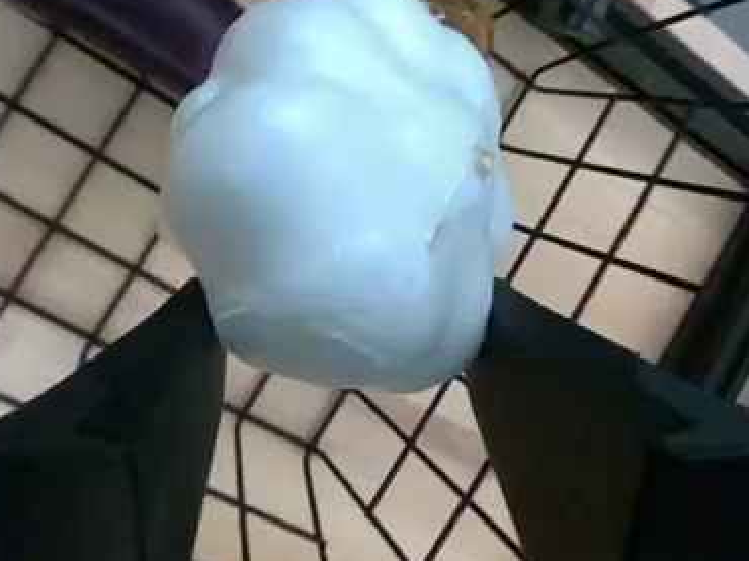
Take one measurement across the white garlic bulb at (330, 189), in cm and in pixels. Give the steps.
Actual span ≈ 4.6 cm
Edges: (166, 212), (503, 166)
Span in the image = sqrt((503 - 166)^2 + (212 - 166)^2) = 340 px
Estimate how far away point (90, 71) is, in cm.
19.9
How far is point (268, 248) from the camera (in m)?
0.080
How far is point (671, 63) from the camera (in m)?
0.236
